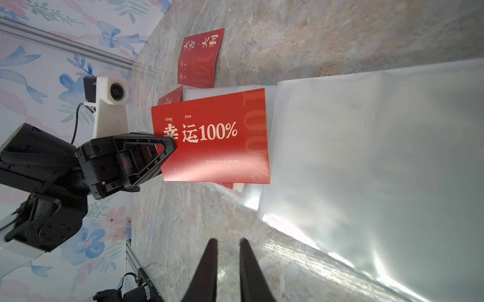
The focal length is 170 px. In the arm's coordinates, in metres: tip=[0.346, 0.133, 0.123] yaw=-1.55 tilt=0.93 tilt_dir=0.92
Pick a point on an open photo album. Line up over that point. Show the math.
Open photo album: at (367, 131)
Spot straight below the gripper: (306, 212)
Error right in the image ~ 0.048 m
Error up in the image ~ 0.068 m
Image right, in the arm's axes = (cos(yaw), sin(yaw)) = (cos(-1.55), sin(-1.55)) = (0.021, -1.000)
Image up, in the arm's axes = (-sin(yaw), cos(yaw)) = (1.000, 0.021)
Move = error right * image right + error up * image up = 0.048 * (0.021, -1.000) + 0.068 * (1.000, 0.021) = (0.069, -0.047) m
Target = tip + move = (0.346, 0.133) + (0.069, -0.047) = (0.415, 0.086) m
Length of the move = sqrt(0.069**2 + (-0.047)**2) = 0.083 m
Already lined up (within 0.02 m)? 0.083 >= 0.02, so no
